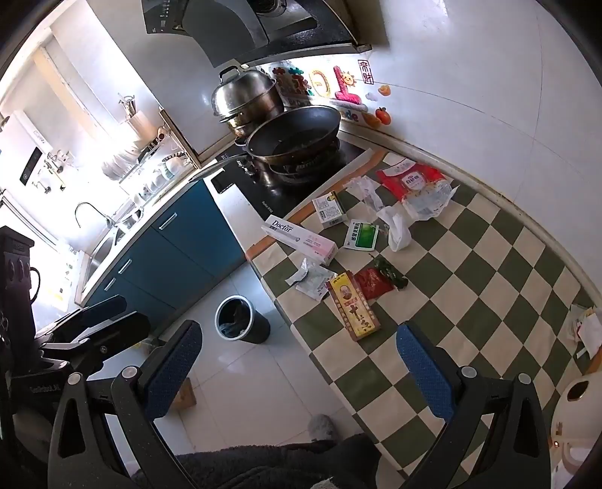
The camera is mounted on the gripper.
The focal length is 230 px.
| depth reading for pixel <159, 371> | 7.1 centimeters |
| pixel <482, 234> distance from viewpoint | 39.6 centimeters |
| pixel <347, 123> depth | 74.3 centimeters |
| pixel <460, 393> depth from viewpoint | 5.9 centimeters |
| pixel <457, 338> depth from viewpoint | 33.1 centimeters |
